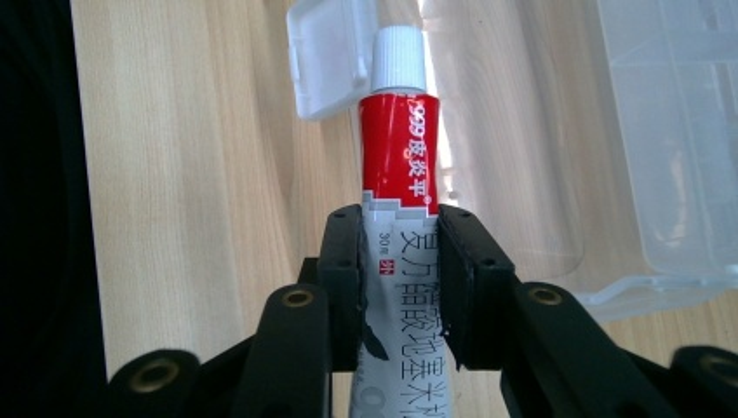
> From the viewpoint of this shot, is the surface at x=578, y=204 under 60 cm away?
yes
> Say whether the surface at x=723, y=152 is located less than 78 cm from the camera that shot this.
yes
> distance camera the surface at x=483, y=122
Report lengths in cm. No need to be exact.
29 cm
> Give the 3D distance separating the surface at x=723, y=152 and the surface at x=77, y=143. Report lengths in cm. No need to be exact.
51 cm
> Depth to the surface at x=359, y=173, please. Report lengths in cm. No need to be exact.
27 cm
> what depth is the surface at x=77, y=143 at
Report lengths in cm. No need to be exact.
25 cm
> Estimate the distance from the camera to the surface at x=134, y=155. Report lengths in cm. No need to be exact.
24 cm
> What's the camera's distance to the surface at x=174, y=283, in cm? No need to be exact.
24 cm
